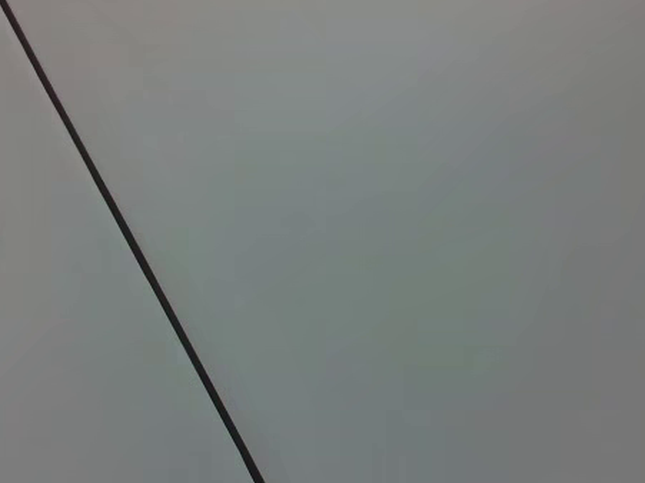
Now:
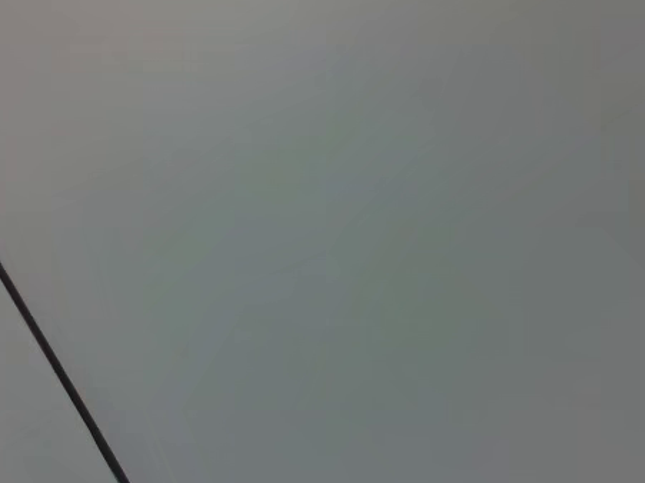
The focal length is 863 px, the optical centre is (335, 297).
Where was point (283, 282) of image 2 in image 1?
[430, 312]
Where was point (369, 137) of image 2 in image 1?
[520, 168]
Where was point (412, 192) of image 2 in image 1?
[564, 223]
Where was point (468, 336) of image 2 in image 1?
[622, 373]
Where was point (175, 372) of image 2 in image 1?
[322, 398]
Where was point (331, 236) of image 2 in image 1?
[479, 267]
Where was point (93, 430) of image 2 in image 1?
[244, 452]
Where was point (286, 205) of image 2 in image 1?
[434, 235]
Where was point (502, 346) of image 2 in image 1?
out of view
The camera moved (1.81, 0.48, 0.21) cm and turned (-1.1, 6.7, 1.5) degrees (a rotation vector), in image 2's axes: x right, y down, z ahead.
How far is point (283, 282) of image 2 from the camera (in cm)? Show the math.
In image 1: (430, 312)
Lens distortion: small
Corrected for the turn = (430, 312) rotated by (1.1, -6.7, -1.5) degrees = (329, 294)
Shift in x = 329 - 283 = 46 px
Pixels from centre = 329 - 335 = -6 px
Depth = (focal length · move right - pixels from centre · move ahead) / shift = (863 · 1.81 - (-6) · 0.21) / 46 = (1562.03 - (-1.26)) / 46 = 1563.29 / 46 = 34.0 cm
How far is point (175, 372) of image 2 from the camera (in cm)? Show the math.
In image 1: (322, 398)
Lens distortion: small
Corrected for the turn = (322, 398) rotated by (1.1, -6.7, -1.5) degrees = (223, 384)
Shift in x = 223 - 175 = 48 px
Pixels from centre = 223 - 335 = -112 px
Depth = (focal length · move right - pixels from centre · move ahead) / shift = (863 · 1.81 - (-112) · 0.21) / 48 = (1562.03 - (-23.52)) / 48 = 1585.55 / 48 = 33.0 cm
